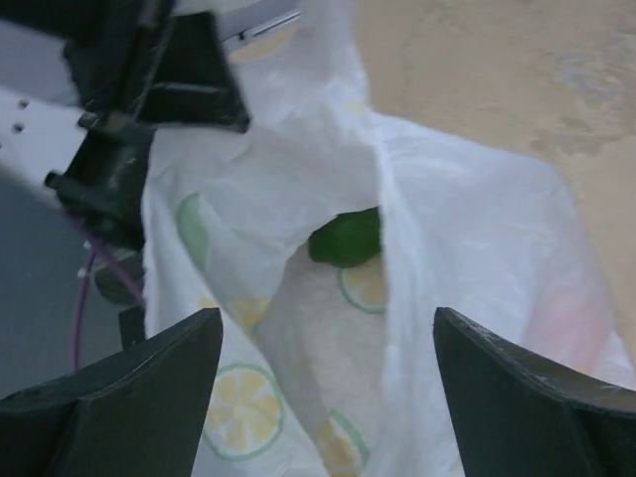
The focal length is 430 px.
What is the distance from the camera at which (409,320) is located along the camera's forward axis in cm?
18.7

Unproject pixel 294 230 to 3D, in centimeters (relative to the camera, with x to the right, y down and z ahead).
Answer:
(-1.6, -0.6, 29.2)

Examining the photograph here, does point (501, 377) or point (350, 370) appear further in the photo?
point (350, 370)

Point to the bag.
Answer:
[459,219]

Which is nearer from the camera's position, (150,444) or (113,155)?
(150,444)

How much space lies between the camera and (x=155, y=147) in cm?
27.2

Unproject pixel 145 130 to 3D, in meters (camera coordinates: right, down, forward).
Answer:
(-0.122, -0.077, 0.311)

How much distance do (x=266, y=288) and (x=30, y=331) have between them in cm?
28.1

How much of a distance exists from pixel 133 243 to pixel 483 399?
0.955 feet

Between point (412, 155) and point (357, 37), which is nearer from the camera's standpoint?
point (412, 155)

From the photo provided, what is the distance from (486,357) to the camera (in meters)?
0.097

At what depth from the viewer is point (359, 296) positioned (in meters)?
0.371

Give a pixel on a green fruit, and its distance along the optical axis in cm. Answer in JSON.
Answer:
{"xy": [347, 237], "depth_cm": 33.5}

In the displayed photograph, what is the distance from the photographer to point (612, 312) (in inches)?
12.33

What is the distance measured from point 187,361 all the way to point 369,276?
275mm

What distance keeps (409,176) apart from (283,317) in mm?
172

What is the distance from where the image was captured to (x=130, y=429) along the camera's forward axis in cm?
8.1

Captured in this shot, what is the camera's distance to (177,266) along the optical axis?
0.913 ft

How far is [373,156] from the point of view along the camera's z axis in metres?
0.205
